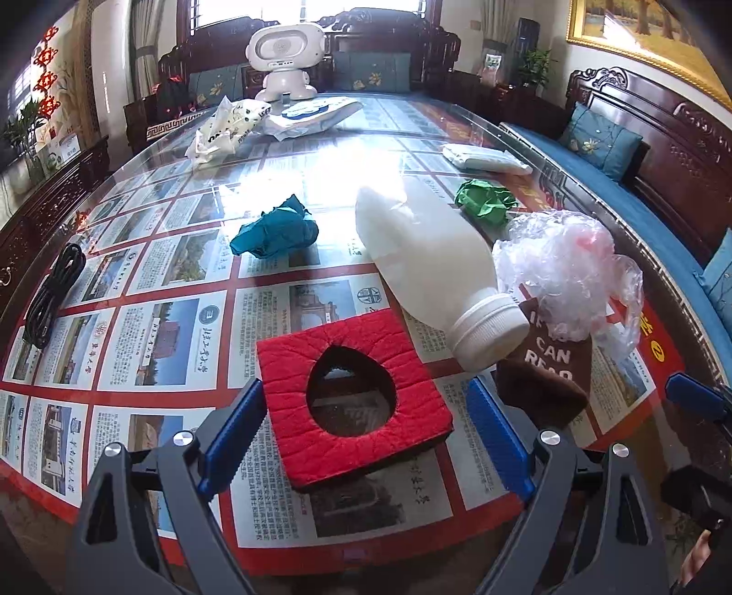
Question: Depth order question: does pixel column 253, row 467 come after pixel column 322, row 304 going away from the camera? (yes/no)
Answer: no

Question: What's the camera depth reading for pixel column 203, row 513? I need it in cm. Answer in a sentence.
Answer: I'd estimate 4.2 cm.

Question: Report the depth difference of pixel column 406, row 163 with respect to pixel column 194, row 390. I need it in cm. Answer in a sentence.
Answer: My estimate is 21.3 cm.

